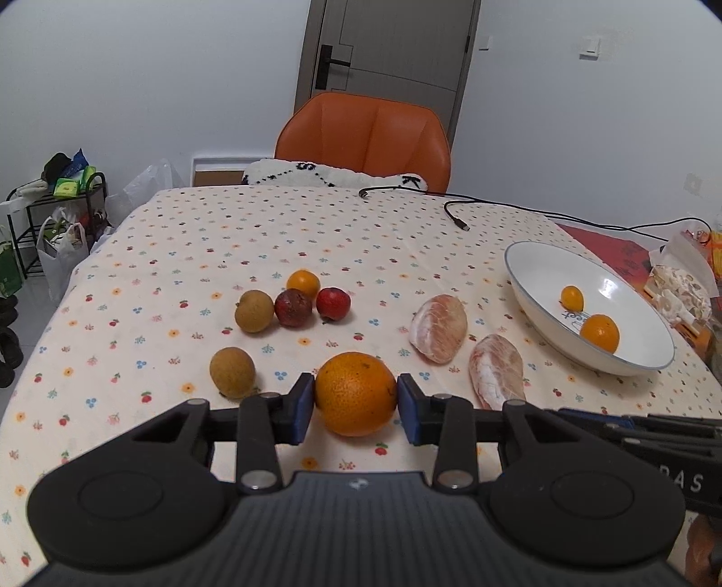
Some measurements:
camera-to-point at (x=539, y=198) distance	116.3 centimeters
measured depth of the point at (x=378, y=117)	86.7 centimeters
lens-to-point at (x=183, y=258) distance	27.8 centimeters
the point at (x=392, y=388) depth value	14.9 centimeters
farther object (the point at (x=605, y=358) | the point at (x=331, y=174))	the point at (x=331, y=174)
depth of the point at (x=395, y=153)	87.7 centimeters
